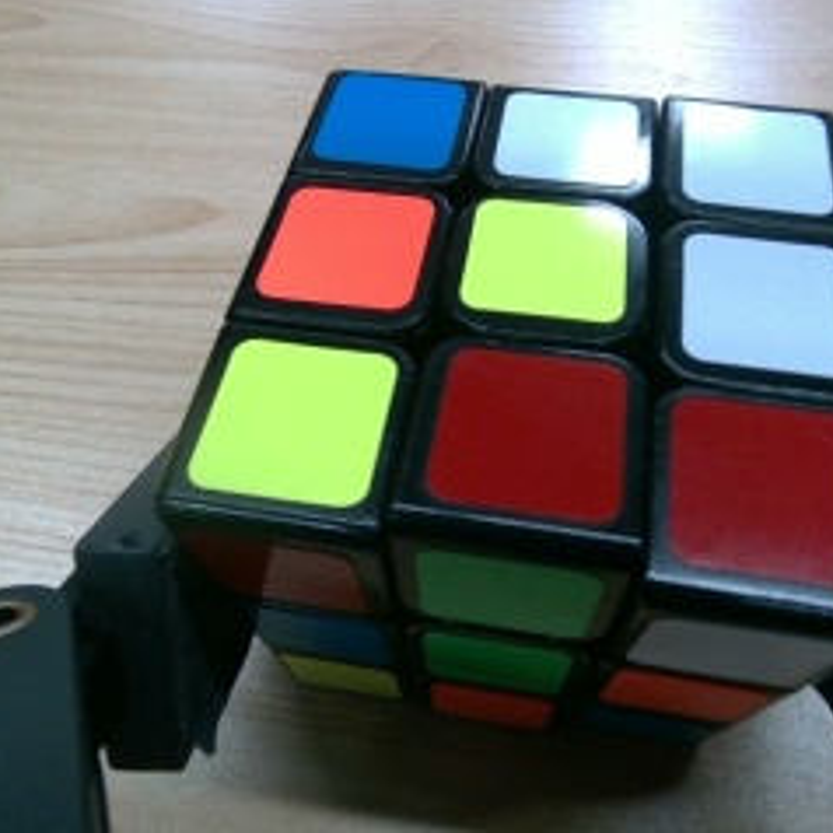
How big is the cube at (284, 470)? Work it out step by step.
True size ≈ 2.3 cm
Edges: (270, 600), (300, 335)
Apparent size = √((300 − 270)² + (600 − 335)²) = 267 px
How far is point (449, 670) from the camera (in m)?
0.075
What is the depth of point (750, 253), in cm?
6.5
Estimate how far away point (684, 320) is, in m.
0.062
